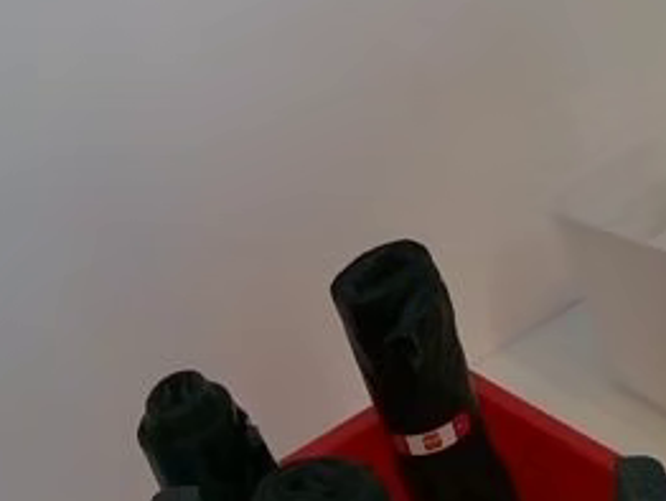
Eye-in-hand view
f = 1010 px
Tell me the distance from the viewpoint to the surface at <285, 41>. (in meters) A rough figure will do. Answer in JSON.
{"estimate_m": 0.53}
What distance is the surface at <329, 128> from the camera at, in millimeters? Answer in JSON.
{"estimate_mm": 551}
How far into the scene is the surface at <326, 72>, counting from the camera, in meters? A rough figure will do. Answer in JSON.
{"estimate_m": 0.54}
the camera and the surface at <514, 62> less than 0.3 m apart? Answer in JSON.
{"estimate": false}
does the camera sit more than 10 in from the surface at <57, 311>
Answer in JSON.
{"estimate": true}
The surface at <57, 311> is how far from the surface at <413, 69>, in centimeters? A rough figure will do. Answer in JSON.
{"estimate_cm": 23}
